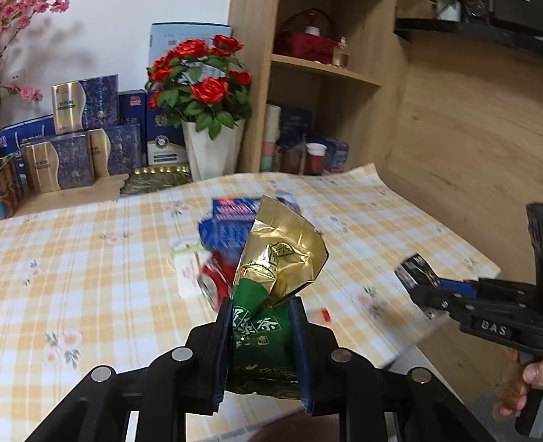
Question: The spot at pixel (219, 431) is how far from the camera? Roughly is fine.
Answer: 20 cm from the camera.

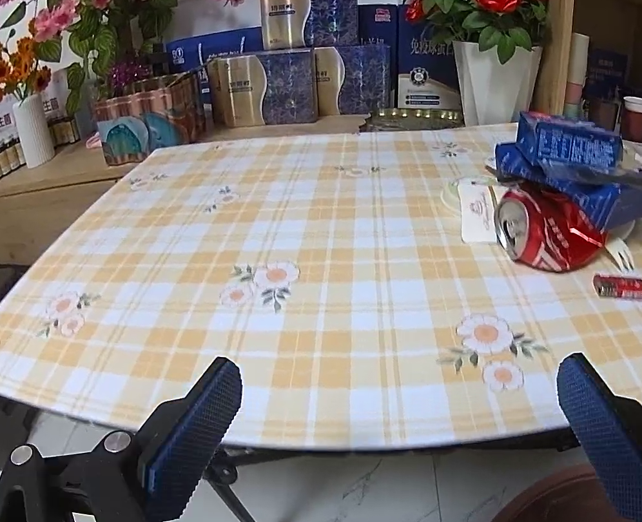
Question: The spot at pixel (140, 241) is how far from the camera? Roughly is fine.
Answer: 40 cm from the camera.

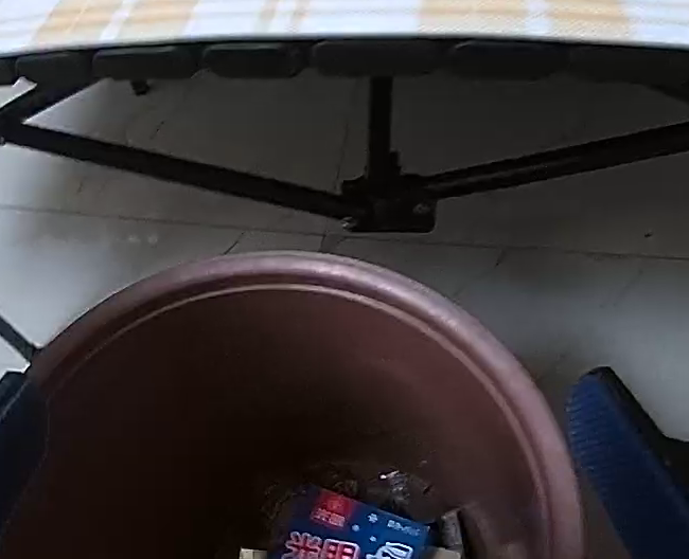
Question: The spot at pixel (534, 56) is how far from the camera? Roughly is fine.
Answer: 13 cm from the camera.

